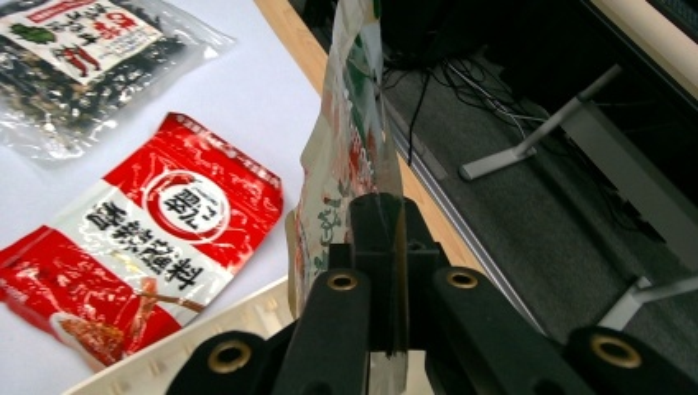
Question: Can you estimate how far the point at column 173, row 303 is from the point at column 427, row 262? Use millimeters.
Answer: I'd say 281 millimeters.

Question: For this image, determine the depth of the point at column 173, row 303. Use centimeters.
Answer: Roughly 29.5 centimeters from the viewpoint.

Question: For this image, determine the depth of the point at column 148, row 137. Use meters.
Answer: I'd say 0.374 meters.

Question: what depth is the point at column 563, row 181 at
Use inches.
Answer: 67.3 inches.

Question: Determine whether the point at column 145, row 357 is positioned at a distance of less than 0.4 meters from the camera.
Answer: Yes

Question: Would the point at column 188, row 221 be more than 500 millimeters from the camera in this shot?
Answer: No

